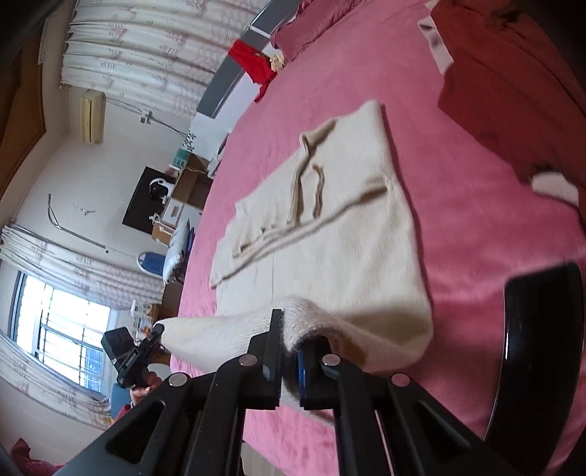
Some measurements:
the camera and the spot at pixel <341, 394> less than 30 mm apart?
No
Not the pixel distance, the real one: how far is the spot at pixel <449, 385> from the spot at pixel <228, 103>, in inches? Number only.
82.3
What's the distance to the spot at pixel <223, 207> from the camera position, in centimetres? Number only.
87.9
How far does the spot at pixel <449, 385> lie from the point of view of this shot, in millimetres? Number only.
113
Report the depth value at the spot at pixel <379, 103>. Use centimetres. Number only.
26.9
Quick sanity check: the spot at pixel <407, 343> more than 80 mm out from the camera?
Yes
